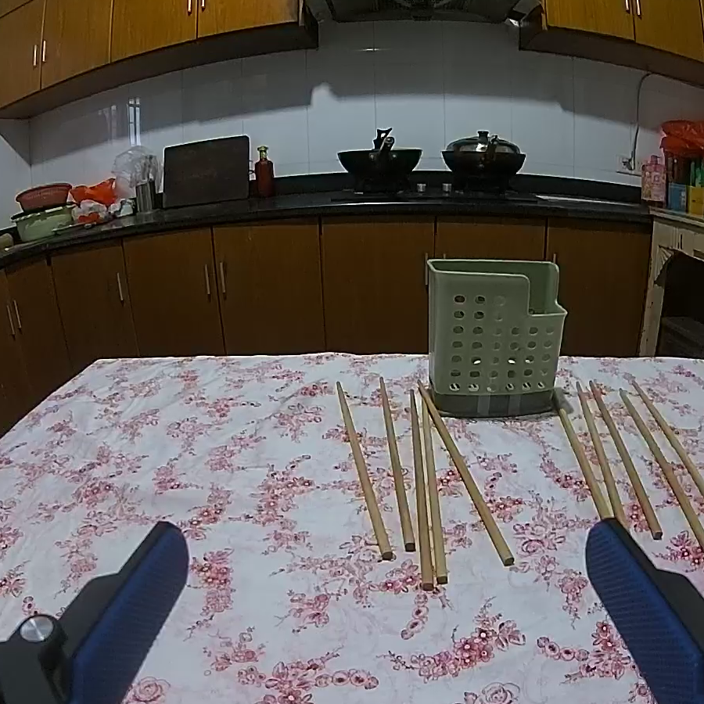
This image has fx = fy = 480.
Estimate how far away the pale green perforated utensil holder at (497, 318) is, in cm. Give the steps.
Real span ≈ 12.9 cm
Opposite edges: (429, 337), (561, 337)
Span in the image = 561 − 429 = 132 px
Distance = focal length × real span ÷ span in the image = 480 × 12.9 ÷ 132 = 46.9 cm
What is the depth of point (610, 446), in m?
0.418
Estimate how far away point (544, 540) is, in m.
0.310
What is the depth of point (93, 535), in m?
0.302
